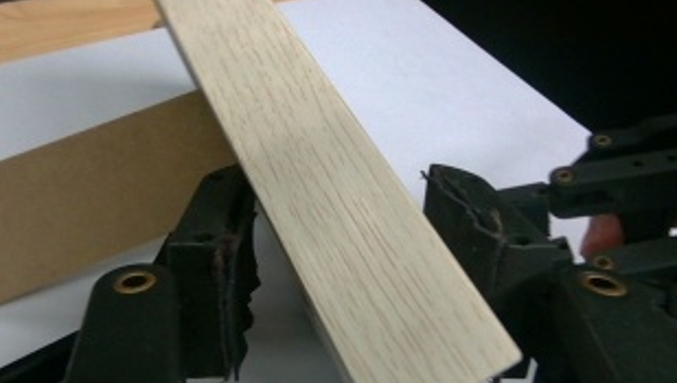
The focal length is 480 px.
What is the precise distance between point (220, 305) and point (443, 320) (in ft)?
0.113

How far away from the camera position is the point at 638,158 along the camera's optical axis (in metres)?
0.174

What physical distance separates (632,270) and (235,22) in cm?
13.8

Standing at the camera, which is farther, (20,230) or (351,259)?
(20,230)

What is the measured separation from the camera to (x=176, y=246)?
7.2 cm

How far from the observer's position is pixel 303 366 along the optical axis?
0.241 metres

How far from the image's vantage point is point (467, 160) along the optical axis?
37.9 cm

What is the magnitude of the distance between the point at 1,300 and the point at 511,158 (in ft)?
1.176

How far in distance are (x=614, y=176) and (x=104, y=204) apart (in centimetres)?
20.6

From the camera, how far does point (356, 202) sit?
0.083 metres

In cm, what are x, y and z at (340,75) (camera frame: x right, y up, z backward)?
(0.1, 9.7, -40.1)

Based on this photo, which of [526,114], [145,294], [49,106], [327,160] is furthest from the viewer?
[526,114]

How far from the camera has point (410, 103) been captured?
0.402m

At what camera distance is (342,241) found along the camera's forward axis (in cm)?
7.9

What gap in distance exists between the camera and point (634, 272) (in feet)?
0.506

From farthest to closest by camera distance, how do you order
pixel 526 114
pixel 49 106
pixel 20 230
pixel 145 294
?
pixel 526 114 > pixel 49 106 > pixel 20 230 > pixel 145 294

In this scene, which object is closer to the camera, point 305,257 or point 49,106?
point 305,257

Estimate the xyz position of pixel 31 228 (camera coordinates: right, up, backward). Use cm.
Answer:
(-13.9, -1.7, -20.3)

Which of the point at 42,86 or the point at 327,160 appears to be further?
the point at 42,86

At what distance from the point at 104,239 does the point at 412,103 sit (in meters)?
0.273

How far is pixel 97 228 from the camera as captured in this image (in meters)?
0.211

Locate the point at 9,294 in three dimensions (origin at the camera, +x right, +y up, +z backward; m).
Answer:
(-0.153, -0.048, -0.208)
